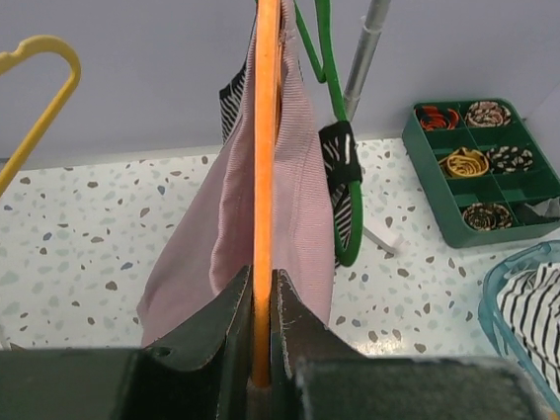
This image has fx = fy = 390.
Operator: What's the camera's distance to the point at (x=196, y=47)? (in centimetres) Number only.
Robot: 59.9
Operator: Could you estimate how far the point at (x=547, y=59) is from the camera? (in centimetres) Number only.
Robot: 76.4
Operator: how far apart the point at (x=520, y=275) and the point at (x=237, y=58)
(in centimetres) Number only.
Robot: 61.6
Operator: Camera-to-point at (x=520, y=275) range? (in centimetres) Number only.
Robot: 66.8
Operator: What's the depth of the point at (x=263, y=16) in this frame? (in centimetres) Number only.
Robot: 11.9
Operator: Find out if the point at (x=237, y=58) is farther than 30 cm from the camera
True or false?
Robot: true
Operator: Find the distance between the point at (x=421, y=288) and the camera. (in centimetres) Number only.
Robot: 66.3
